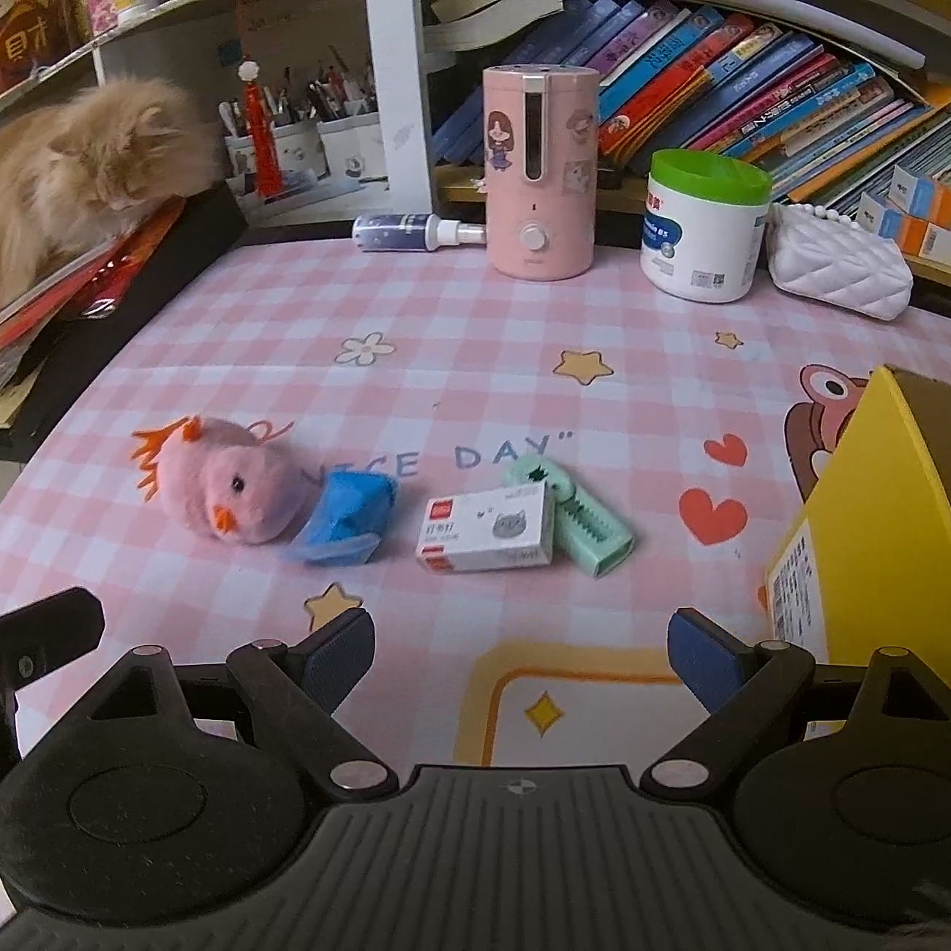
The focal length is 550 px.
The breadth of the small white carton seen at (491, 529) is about 33mm.
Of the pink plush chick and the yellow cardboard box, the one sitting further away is the pink plush chick.
